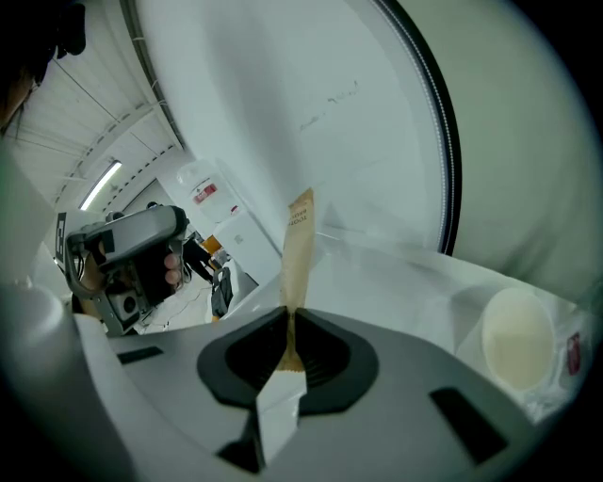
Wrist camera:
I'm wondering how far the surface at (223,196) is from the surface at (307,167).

I get 32.1 inches.

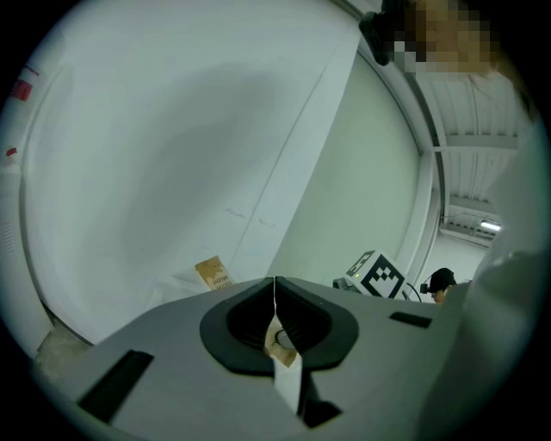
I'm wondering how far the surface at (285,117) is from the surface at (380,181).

I get 29.5 inches.

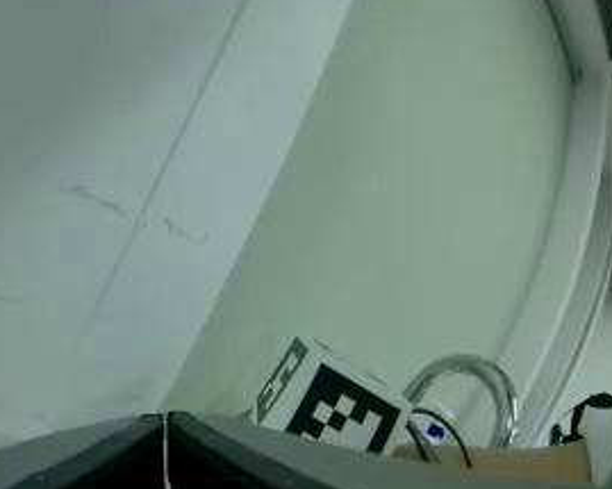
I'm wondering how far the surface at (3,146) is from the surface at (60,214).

I get 2.4 inches.

